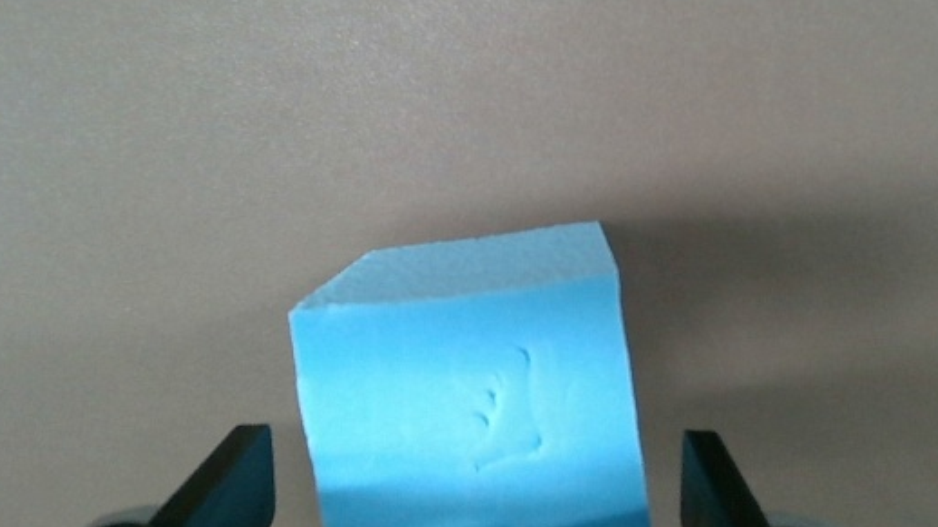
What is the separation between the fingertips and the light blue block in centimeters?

Around 5.1 cm.

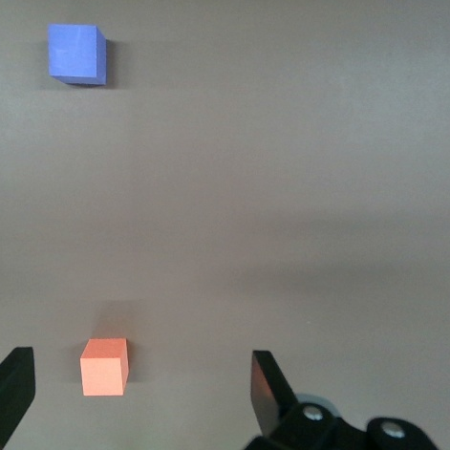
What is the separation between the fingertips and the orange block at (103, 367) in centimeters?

Around 41.6 cm.

